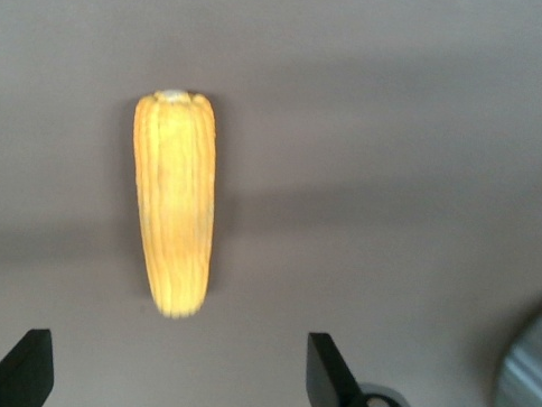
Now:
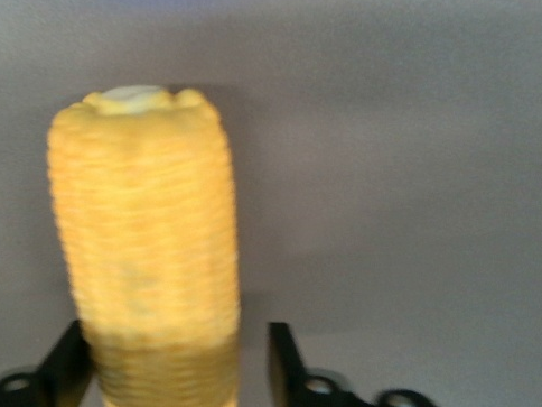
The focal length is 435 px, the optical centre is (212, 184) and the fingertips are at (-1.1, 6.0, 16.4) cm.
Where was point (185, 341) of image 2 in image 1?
[185, 211]
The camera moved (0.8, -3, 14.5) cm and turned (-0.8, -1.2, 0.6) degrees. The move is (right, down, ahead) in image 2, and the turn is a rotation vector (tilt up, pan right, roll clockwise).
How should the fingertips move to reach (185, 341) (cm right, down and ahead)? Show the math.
Same point in image 1: (185, 211)
Lens distortion: small
With the camera's turn undone = (185, 211) rotated by (0.8, 1.2, -0.6) degrees = (194, 205)
Shift in y = 205 − 341 = -136 px
Pixels from centre = 205 − 184 = 21 px
Depth = (focal length × move down − pixels from centre × move ahead) ÷ shift = (435 × (-3) − 21 × 14.5) ÷ (-136) = (-1305 − 304.5) ÷ (-136) = -1609.5 ÷ (-136) = 11.8 cm
Right of the camera = (x − centre x) × depth ÷ focal length = (185 − 212) × 11.8 ÷ 435 = -0.7 cm
Down from the camera = (y − centre y) × depth ÷ focal length = (341 − 184) × 11.8 ÷ 435 = 4.3 cm
From the fingertips = (right, down, depth) − fingertips = (-0.7, 4.3, 11.8) − (-1.1, 6.0, 16.4) = (0.4, -1.7, -4.6) cm
Would the fingertips close on that exact spot? no
